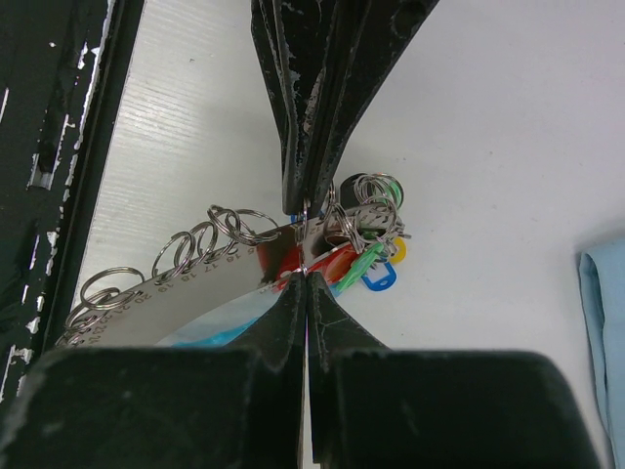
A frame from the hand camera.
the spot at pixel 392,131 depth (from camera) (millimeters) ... 275
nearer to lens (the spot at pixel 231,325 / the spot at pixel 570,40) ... spot at pixel 231,325
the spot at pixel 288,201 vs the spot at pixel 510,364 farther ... spot at pixel 288,201
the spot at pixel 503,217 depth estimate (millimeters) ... 308
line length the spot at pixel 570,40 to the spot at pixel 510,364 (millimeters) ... 402
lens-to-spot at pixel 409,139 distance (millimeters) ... 280
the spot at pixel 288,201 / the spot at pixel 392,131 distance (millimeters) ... 163
